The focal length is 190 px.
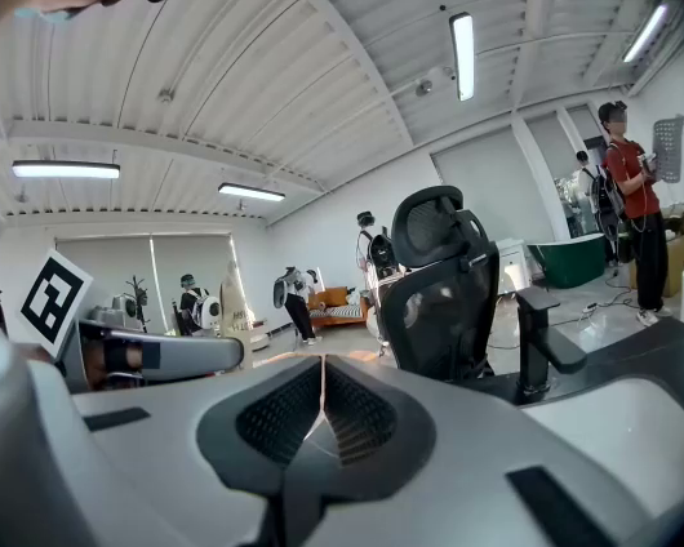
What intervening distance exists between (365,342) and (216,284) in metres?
3.269

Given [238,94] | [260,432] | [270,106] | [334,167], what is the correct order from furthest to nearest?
[334,167], [270,106], [238,94], [260,432]

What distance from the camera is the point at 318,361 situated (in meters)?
0.100

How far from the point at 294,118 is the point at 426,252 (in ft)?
7.777

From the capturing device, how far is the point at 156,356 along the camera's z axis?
0.309ft

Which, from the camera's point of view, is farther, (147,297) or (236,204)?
(236,204)

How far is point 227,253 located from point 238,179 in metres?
1.896

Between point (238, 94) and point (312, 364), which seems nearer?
point (312, 364)

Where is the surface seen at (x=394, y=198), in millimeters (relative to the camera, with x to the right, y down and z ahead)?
(934, -1322, 3254)

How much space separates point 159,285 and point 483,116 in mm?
6177

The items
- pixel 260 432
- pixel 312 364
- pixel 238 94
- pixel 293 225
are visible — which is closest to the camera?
pixel 260 432

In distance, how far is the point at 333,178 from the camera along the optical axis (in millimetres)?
3611

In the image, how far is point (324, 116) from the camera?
1961mm

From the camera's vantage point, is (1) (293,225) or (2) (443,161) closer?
(2) (443,161)

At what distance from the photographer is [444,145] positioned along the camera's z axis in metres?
2.689

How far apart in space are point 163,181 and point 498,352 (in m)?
4.340

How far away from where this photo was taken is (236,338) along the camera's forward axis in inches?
5.47

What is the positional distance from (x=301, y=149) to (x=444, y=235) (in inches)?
109.73

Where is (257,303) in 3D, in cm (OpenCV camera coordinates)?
(-194.5, 71.9, 425.7)

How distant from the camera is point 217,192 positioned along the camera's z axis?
286.6cm

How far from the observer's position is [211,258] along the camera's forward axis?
3.643 m

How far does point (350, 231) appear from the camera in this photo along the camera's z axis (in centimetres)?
372.7

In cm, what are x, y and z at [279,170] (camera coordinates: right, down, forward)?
(-99.6, -165.1, 280.2)
